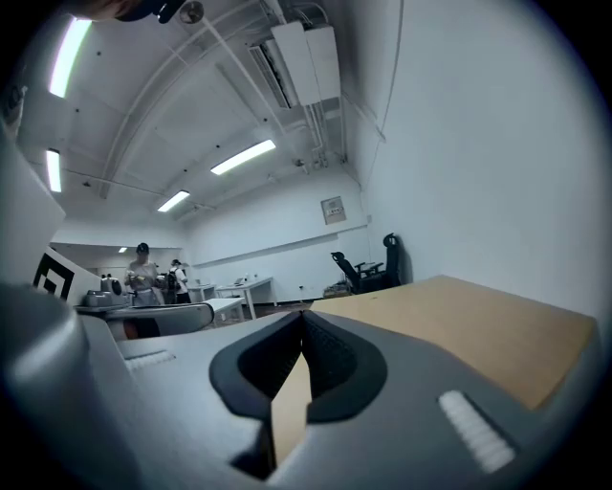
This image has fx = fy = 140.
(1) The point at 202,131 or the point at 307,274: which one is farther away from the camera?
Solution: The point at 307,274.
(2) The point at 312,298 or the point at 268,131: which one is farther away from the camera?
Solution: The point at 312,298.
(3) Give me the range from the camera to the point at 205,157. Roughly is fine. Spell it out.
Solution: Seven feet.
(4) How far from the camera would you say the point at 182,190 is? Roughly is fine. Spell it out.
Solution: Seven feet.
